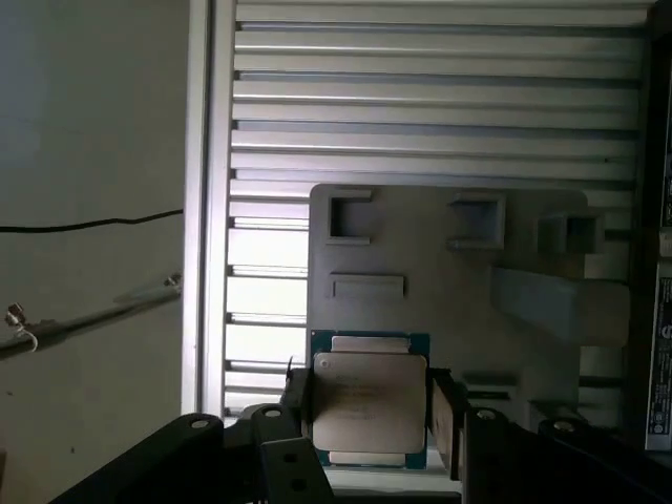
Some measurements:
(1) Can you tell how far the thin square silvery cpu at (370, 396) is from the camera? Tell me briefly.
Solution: Somewhere near 15.5 centimeters.
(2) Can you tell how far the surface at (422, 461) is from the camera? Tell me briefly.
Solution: Somewhere near 15.7 centimeters.
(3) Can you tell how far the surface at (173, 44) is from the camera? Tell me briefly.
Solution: Somewhere near 118.4 centimeters.
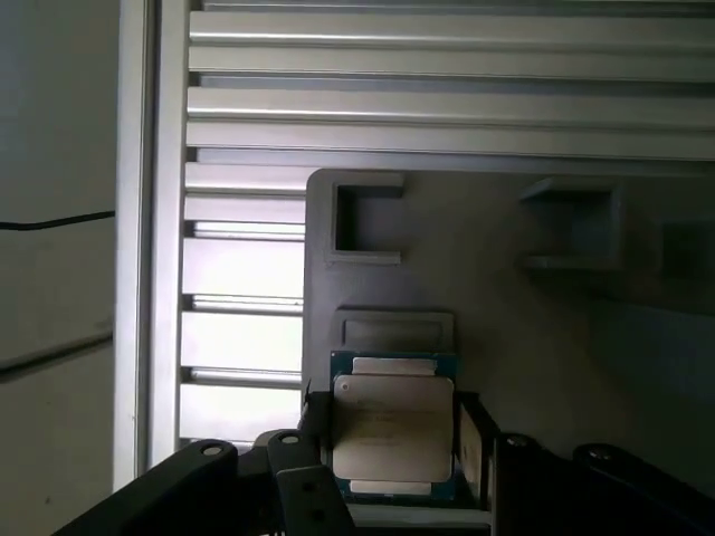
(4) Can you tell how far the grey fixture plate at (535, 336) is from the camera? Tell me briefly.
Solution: Somewhere near 22.5 centimeters.
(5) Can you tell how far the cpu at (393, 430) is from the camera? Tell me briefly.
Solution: Somewhere near 15.5 centimeters.
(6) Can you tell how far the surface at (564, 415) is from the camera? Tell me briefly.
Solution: Somewhere near 22.6 centimeters.
